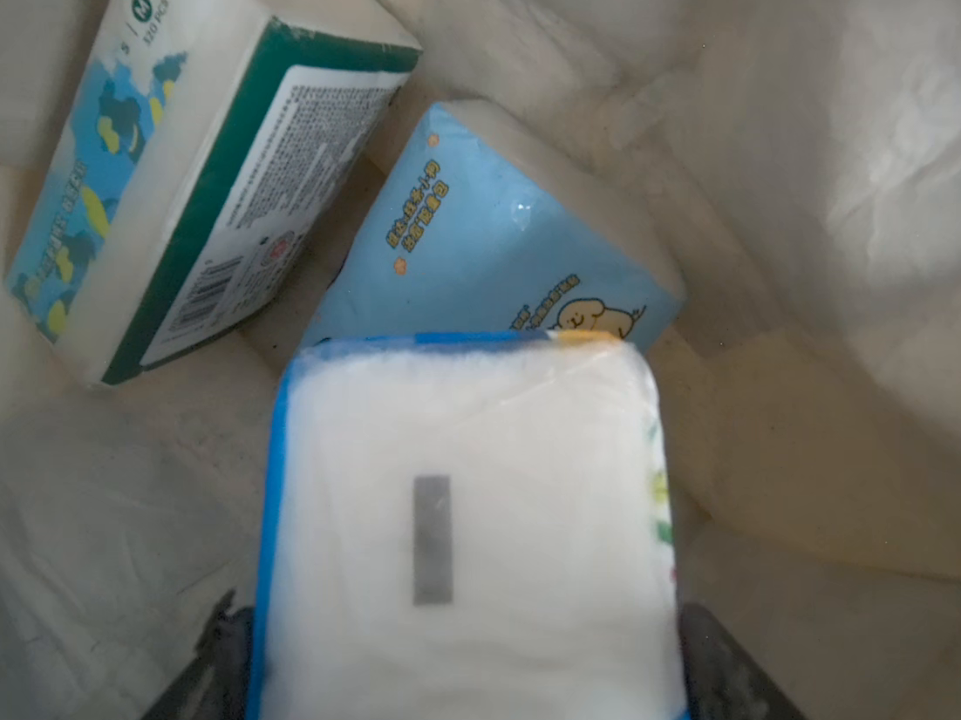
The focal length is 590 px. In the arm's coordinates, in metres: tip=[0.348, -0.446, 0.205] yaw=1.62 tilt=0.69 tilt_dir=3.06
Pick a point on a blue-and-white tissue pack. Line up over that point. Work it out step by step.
Blue-and-white tissue pack: pixel (466, 686)
Spot straight below the gripper: (474, 640)
Offset right in the picture ≈ -0.002 m
Offset up in the picture ≈ 0.000 m
Picture right, in the arm's axes = (cos(yaw), sin(yaw)) = (cos(1.62), sin(1.62)) = (-0.049, 0.999)
Picture up, in the arm's axes = (-sin(yaw), cos(yaw)) = (-0.999, -0.049)
Move = offset right * picture right + offset up * picture up = -0.002 * (-0.049, 0.999) + 0.000 * (-0.999, -0.049) = (0.000, -0.002) m
Target = tip + move = (0.348, -0.446) + (0.000, -0.002) = (0.348, -0.448) m
Distance to move = sqrt(0.000^2 + (-0.002)^2) = 0.002 m
Already lined up (within 0.02 m)? 0.002 < 0.02, so yes
